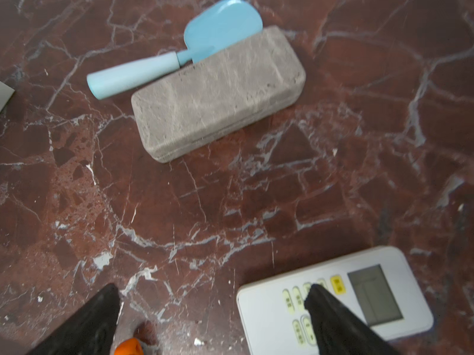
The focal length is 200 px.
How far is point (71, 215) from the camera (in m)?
0.225
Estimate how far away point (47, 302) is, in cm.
20.8
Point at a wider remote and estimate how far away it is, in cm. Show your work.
Pixel: (374, 295)
Edge pixels: (245, 334), (418, 284)
Apparent size = √((418 - 245)² + (334 - 284)²) = 180 px
Physical size ≈ 13.5 cm
Distance = focal length · physical size / apparent size = 200 · 13.5 / 180 = 15.0 cm
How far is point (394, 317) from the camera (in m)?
0.149
